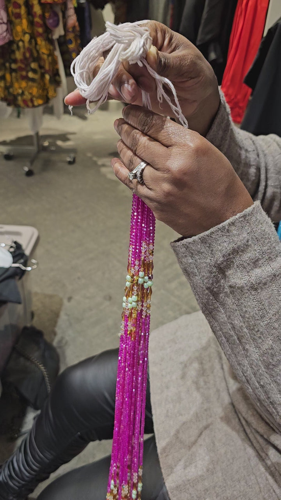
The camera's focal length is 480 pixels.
- Say the depth of the white cotton string located at [118, 53].
- Around 43.0 centimeters.
- Jaw opening for the white cotton string located at [118, 53]?
- Close to 9.1 centimeters.
- Measure longest side of the sweater cuff located at [227, 250].
- My estimate is 9.6 centimeters.
- What's the camera depth reading for the sweater cuff located at [227, 250]?
- Around 45.5 centimeters.
